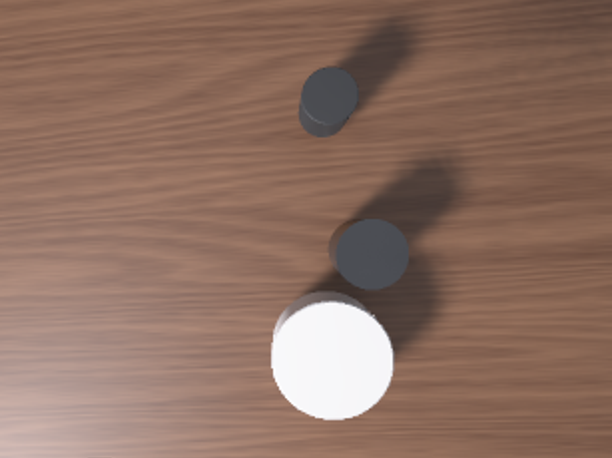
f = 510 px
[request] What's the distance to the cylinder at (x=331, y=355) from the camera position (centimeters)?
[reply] About 23.2 cm.
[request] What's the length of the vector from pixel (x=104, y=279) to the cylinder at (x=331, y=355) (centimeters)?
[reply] About 12.5 cm.
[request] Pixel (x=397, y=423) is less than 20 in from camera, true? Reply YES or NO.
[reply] YES.
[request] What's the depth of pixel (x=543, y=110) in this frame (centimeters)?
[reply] About 26.9 cm.
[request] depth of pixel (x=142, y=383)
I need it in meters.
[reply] About 0.260 m.
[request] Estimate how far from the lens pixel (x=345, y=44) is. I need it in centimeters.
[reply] About 26.3 cm.
